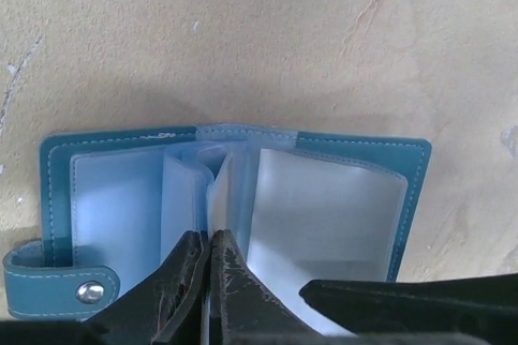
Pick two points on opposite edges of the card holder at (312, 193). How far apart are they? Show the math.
Real span ~ 15.2 cm
Edge pixels: (43, 217), (406, 235)
Span in the image = sqrt((406 - 43)**2 + (235 - 217)**2) = 363 px
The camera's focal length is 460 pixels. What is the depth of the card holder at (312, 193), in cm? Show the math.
Depth = focal length * real span / span in the image = 460 * 15.2 / 363 = 19.3 cm
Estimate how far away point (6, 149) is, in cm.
15.3
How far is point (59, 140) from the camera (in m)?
0.16
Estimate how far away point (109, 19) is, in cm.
15.3
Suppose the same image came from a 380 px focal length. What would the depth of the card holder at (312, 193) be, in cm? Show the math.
Depth = focal length * real span / span in the image = 380 * 15.2 / 363 = 15.9 cm
